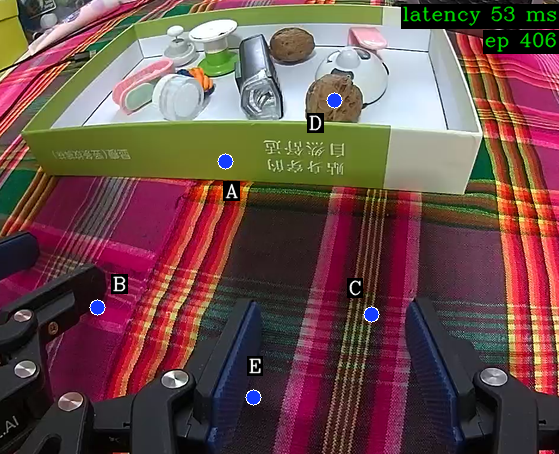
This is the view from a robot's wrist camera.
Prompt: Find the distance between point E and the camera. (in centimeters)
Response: It's about 11.3 cm away.

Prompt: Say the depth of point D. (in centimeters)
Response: Maybe 16.7 cm.

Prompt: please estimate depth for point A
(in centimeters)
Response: It's roughly 16.1 cm from the lens.

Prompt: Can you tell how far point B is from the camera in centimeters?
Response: Estimated at 14.1 cm.

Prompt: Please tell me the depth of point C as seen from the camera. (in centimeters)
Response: 12.5 cm, roughly.

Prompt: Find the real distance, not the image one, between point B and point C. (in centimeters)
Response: Somewhere around 11.2 cm.

